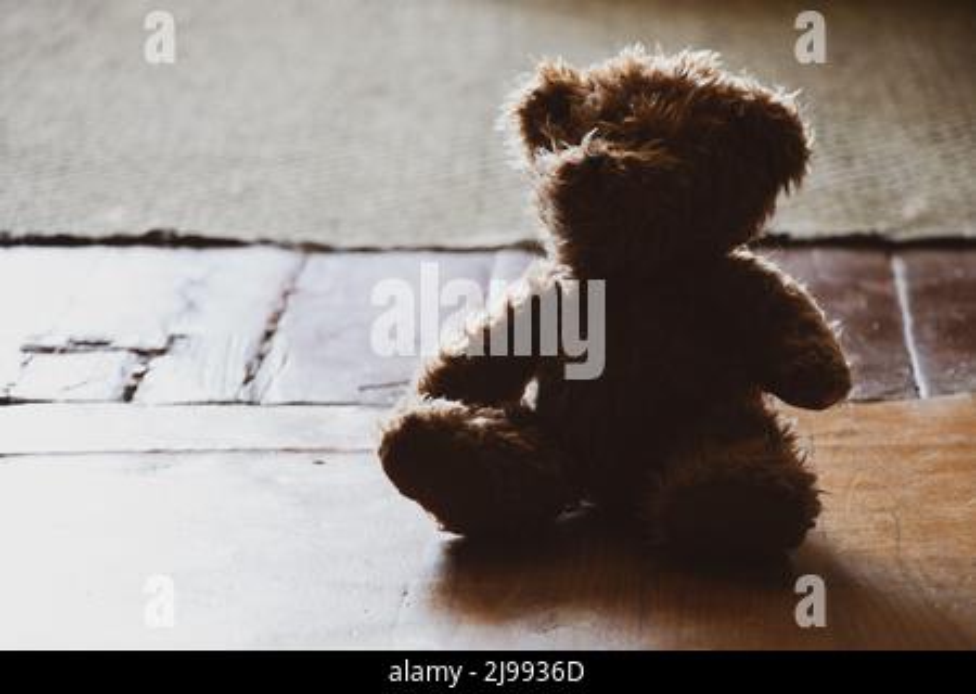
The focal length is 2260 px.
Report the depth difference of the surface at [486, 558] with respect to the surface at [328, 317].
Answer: Roughly -32.1 cm
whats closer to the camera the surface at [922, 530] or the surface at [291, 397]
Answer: The surface at [922, 530]
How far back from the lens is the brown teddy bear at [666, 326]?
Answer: Roughly 102.9 cm
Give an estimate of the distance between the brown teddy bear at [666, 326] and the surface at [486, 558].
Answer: Roughly 13.5 cm
